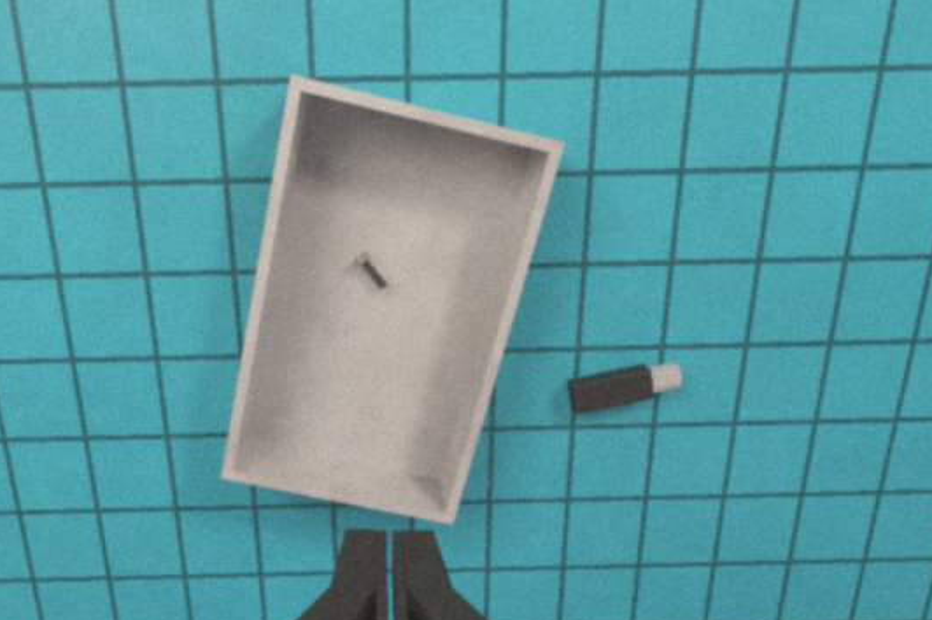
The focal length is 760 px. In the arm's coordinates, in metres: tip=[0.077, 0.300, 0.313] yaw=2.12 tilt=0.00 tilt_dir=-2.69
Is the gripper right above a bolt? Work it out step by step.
Bolt: at (370, 268)
Going straight down, the gripper lands at: (381, 295)
Error right in the image: about -0.006 m
Error up in the image: about 0.014 m
Image right, in the arm's axes = (cos(yaw), sin(yaw)) = (cos(2.12), sin(2.12)) = (-0.522, 0.853)
Image up, in the arm's axes = (-sin(yaw), cos(yaw)) = (-0.853, -0.522)
Move = error right * image right + error up * image up = -0.006 * (-0.522, 0.853) + 0.014 * (-0.853, -0.522) = (-0.009, -0.012) m
Target = tip + move = (0.077, 0.300) + (-0.009, -0.012) = (0.068, 0.288) m
Distance to move = sqrt((-0.009)^2 + (-0.012)^2) = 0.015 m
Lined up (within 0.02 m)? 0.015 < 0.02, so yes
